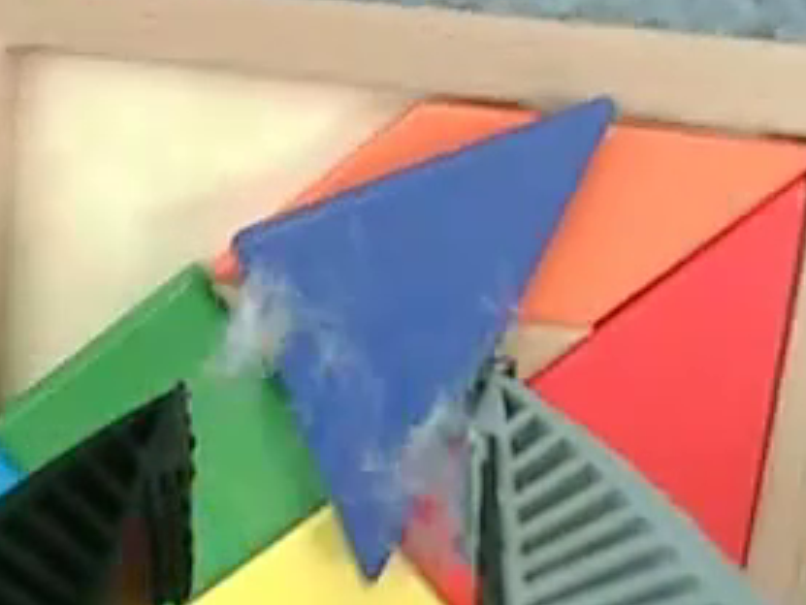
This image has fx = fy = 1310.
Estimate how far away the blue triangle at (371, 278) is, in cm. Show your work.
Physical size ≈ 3.2 cm
Opposite edges: (261, 222), (494, 341)
Size in pixels = √((494 − 261)² + (341 − 222)²) = 262 px
Depth = focal length × physical size / size in pixels = 1310 × 3.2 / 262 = 16.0 cm
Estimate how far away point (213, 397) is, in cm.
17.1
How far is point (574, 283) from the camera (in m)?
0.16
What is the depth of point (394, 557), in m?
0.17
